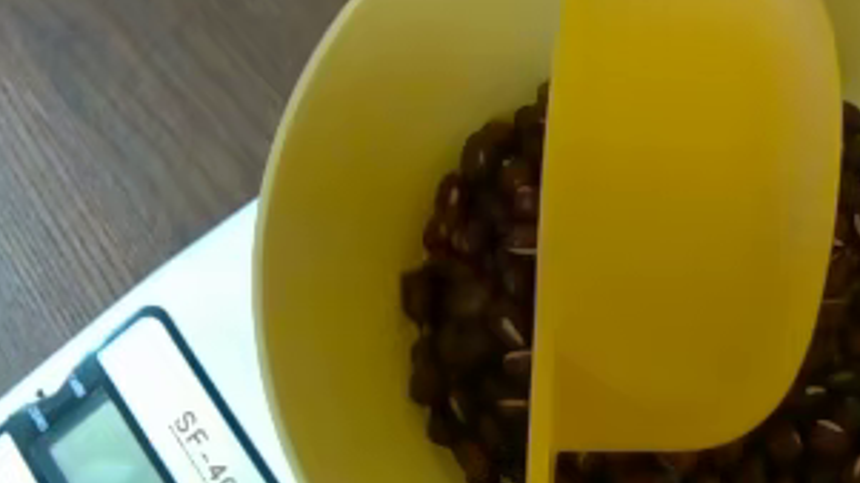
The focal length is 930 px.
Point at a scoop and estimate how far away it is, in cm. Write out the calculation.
Position in the image: (690, 164)
Edges: (537, 274), (819, 297)
Span in pixels = √((819 - 537)² + (297 - 274)²) = 283 px
Actual span ≈ 3.3 cm
Depth = focal length × actual span / span in pixels = 930 × 3.3 / 283 = 10.8 cm
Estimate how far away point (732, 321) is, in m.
0.105
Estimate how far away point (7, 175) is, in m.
0.219
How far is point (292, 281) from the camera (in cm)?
12.3
